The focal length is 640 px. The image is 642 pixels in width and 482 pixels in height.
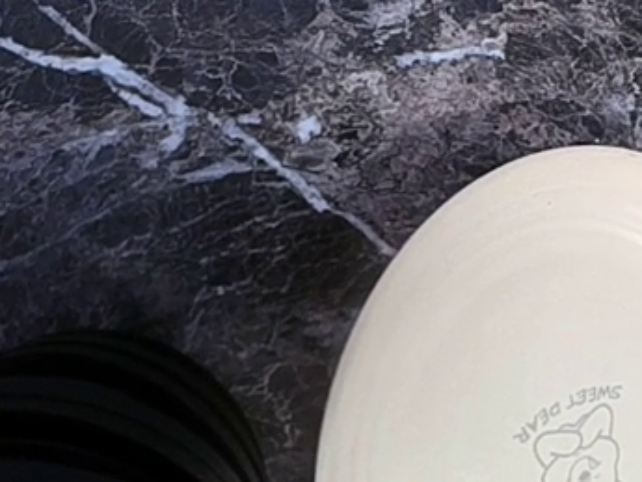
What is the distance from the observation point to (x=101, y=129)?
7.33 inches

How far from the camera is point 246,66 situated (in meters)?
0.20

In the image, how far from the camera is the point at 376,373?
17.0 cm

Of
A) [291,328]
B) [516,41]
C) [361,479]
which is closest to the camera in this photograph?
[361,479]

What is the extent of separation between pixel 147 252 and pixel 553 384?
0.440ft

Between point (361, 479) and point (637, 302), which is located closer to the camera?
point (361, 479)

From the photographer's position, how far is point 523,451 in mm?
190

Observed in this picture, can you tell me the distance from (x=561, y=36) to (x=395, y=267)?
0.419 feet

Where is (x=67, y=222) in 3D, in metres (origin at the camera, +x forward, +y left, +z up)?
(0.179, 0.075, 0.007)

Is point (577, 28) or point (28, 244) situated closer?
point (28, 244)

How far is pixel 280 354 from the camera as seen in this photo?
18.5 centimetres

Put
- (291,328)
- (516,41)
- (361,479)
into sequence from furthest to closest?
(516,41), (291,328), (361,479)

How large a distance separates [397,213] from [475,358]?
5.1 cm

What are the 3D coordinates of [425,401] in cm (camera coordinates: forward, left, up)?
(18.2, -3.1, -4.6)

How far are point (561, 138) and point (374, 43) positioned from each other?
7.4cm

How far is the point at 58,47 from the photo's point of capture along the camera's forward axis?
0.617 feet

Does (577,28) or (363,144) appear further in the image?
(577,28)

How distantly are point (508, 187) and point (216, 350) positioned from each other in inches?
3.84

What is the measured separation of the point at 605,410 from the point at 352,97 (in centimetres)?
13.3

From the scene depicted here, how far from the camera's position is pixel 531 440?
0.625 feet

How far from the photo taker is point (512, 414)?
0.19m

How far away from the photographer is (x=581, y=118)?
0.727 feet

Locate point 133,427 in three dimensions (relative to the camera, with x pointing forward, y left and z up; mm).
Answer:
(102, 32, -31)
